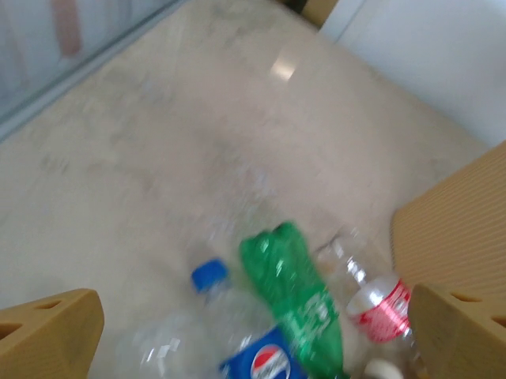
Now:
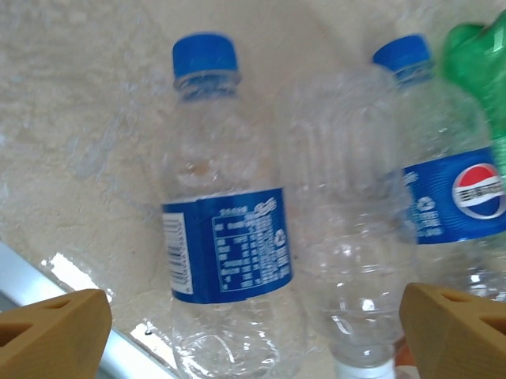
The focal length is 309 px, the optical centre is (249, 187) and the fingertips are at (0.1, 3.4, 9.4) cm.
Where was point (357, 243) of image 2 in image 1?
out of view
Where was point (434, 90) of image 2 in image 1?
[229, 298]
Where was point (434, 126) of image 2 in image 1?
[232, 326]
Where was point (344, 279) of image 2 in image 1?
out of view
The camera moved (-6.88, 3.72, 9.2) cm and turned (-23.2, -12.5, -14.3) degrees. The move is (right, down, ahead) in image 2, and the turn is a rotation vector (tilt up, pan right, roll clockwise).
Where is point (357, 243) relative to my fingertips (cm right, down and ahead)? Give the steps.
Same point in image 1: out of view, so can't triangulate
Depth by eye ≈ 15.7 cm
Right of the camera = (x − centre x) × depth ÷ focal length = (357 − 249) × 15.7 ÷ 309 = 5.5 cm
Down from the camera = (y − centre y) × depth ÷ focal length = (243 − 187) × 15.7 ÷ 309 = 2.8 cm
Offset = (right, down, depth) − fingertips = (5.5, 2.8, 15.7) − (0.1, 3.4, 9.4) = (5.4, -0.6, 6.3) cm
Between the fingers? no
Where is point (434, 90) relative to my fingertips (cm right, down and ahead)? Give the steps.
Same point in image 1: (229, 298)
Lens distortion: small
Without the rotation = (229, 298) rotated by (23.2, 12.5, 14.3) degrees = (286, 170)
Disparity in x = 286 − 434 = -148 px
Pixels from centre = 286 − 249 = 37 px
Depth = (focal length × move right − pixels from centre × move ahead) ÷ disparity = (309 × (-6.88) − 37 × 9.2) ÷ (-148) = (-2125.92 − 340.4) ÷ (-148) = -2466.32 ÷ (-148) = 16.7 cm
Right of the camera = (x − centre x) × depth ÷ focal length = (434 − 249) × 16.7 ÷ 309 = 10.0 cm
Down from the camera = (y − centre y) × depth ÷ focal length = (90 − 187) × 16.7 ÷ 309 = -5.2 cm
Offset = (right, down, depth) − fingertips = (10.0, -5.2, 16.7) − (0.1, 3.4, 9.4) = (9.9, -8.6, 7.3) cm
Between the fingers? no
